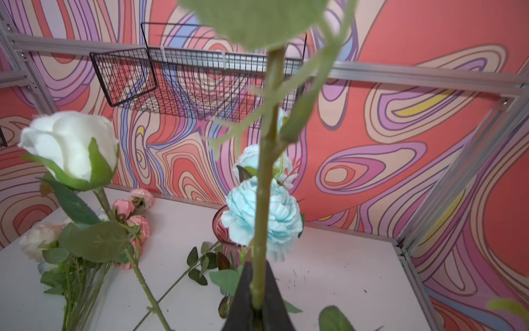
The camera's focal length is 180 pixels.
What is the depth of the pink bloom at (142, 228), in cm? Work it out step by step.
Physical size ≈ 7.1 cm
Edges: (132, 216), (148, 236)
Apparent size = √((148 - 132)² + (236 - 216)²) = 26 px
Distance from the camera = focal length · physical size / apparent size = 180 · 7.1 / 26 = 49.2 cm
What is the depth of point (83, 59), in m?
0.529
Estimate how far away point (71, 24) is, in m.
0.484
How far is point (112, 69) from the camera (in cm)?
52.9
